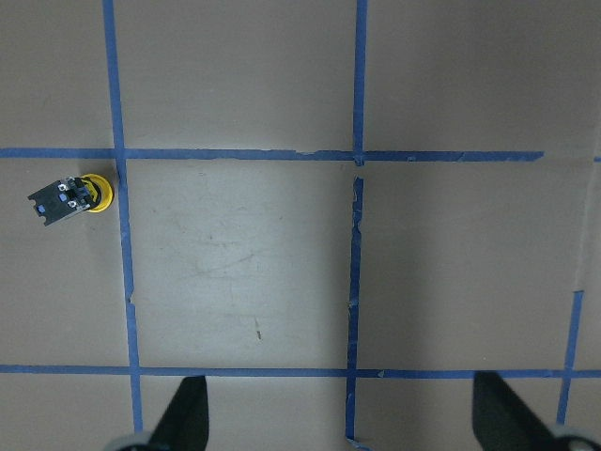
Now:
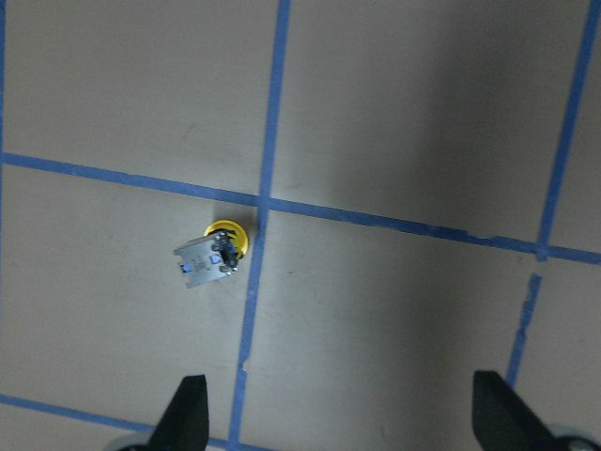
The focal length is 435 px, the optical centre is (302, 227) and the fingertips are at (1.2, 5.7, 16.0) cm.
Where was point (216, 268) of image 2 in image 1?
[65, 205]
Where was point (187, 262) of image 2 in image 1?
[41, 204]
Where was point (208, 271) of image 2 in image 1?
[58, 209]
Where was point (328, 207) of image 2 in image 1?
[175, 148]
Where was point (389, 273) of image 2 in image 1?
[238, 198]
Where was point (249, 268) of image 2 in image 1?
[118, 213]
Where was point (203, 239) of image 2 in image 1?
[54, 184]
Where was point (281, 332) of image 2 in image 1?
[156, 264]
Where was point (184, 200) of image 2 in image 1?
[51, 163]
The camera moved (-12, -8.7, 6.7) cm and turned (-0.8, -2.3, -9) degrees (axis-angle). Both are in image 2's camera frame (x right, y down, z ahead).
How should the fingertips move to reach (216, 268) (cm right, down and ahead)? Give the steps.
Same point in image 1: (65, 205)
Lens distortion: small
Corrected for the turn = (65, 205) rotated by (0.8, 2.3, 9) degrees = (93, 165)
Shift in x = 93 − 216 = -123 px
Pixels from centre = 93 − 302 = -209 px
Depth = (focal length × move right − pixels from centre × move ahead) / shift = (435 × (-12) − (-209) × 6.7) / (-123) = (-5220 − (-1400.3)) / (-123) = -3819.7 / (-123) = 31.1 cm
Right of the camera = (x − centre x) × depth / focal length = (216 − 302) × 31.1 / 435 = -6.1 cm
Down from the camera = (y − centre y) × depth / focal length = (268 − 227) × 31.1 / 435 = 2.9 cm
Offset = (right, down, depth) − fingertips = (-6.1, 2.9, 31.1) − (1.2, 5.7, 16.0) = (-7.3, -2.8, 15.1) cm
Between the fingers? no
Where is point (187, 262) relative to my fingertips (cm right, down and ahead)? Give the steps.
Same point in image 1: (41, 204)
Lens distortion: small
Corrected for the turn = (41, 204) rotated by (0.8, 2.3, 9) degrees = (71, 160)
Shift in x = 71 − 187 = -116 px
Pixels from centre = 71 − 302 = -231 px
Depth = (focal length × move right − pixels from centre × move ahead) / shift = (435 × (-12) − (-231) × 6.7) / (-116) = (-5220 − (-1547.7)) / (-116) = -3672.3 / (-116) = 31.7 cm
Right of the camera = (x − centre x) × depth / focal length = (187 − 302) × 31.7 / 435 = -8.4 cm
Down from the camera = (y − centre y) × depth / focal length = (262 − 227) × 31.7 / 435 = 2.6 cm
Offset = (right, down, depth) − fingertips = (-8.4, 2.6, 31.7) − (1.2, 5.7, 16.0) = (-9.6, -3.1, 15.7) cm
Between the fingers? no
